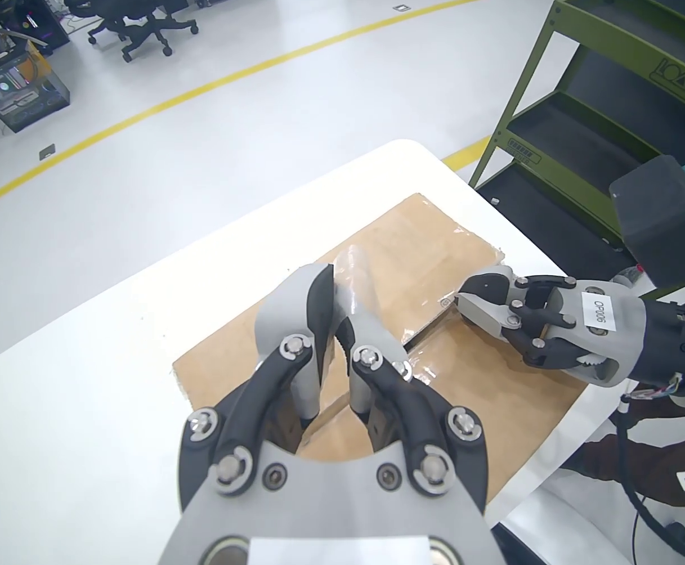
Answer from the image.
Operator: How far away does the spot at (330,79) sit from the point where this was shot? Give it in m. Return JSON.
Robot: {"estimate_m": 1.71}
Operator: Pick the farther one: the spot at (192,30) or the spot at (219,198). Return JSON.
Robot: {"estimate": "spot at (192,30)"}
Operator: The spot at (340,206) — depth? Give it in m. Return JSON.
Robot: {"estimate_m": 0.51}
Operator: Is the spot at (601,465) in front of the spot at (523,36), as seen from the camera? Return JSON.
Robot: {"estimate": true}
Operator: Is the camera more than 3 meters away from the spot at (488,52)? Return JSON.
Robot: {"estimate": false}
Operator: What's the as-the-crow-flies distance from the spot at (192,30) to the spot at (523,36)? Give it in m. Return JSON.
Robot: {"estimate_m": 2.63}
